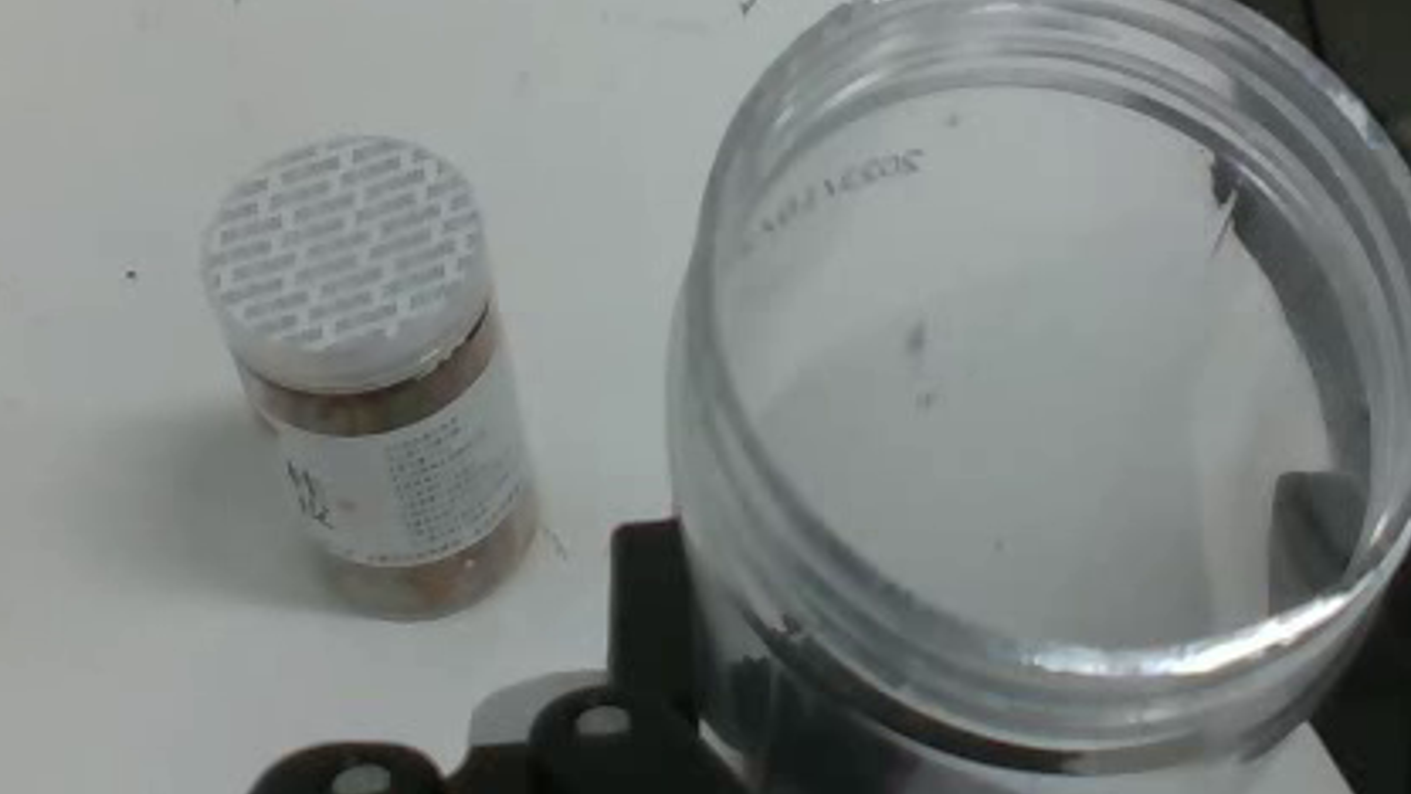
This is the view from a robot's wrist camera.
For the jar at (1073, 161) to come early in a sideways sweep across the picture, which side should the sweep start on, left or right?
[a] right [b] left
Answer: [a] right
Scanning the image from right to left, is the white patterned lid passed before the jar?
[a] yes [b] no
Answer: [b] no
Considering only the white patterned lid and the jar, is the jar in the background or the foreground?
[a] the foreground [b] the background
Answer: [a] the foreground
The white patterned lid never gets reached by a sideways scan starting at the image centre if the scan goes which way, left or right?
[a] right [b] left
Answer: [a] right
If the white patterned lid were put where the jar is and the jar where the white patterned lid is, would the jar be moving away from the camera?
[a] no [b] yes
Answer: [b] yes
